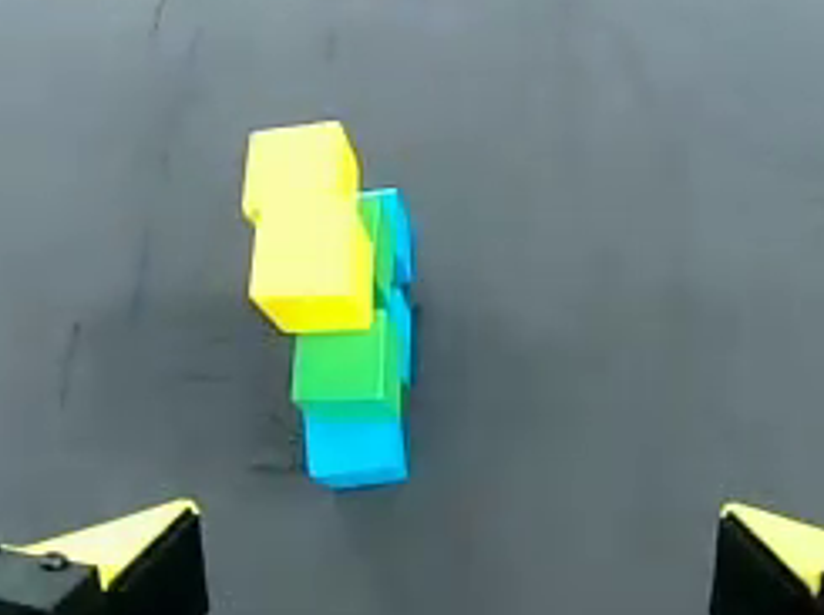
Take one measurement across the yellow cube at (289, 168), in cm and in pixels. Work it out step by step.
Physical size ≈ 3.4 cm
Opposite edges: (248, 180), (352, 151)
Size in pixels = sqrt((352 - 248)^2 + (180 - 151)^2) = 108 px
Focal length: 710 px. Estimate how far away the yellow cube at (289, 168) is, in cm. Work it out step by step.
Depth = focal length * physical size / size in pixels = 710 * 3.4 / 108 = 22.4 cm
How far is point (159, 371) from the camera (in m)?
0.286
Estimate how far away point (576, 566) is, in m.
0.238
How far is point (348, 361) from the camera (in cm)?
21.7
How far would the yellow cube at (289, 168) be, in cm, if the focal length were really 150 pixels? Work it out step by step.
Depth = focal length * physical size / size in pixels = 150 * 3.4 / 108 = 4.7 cm
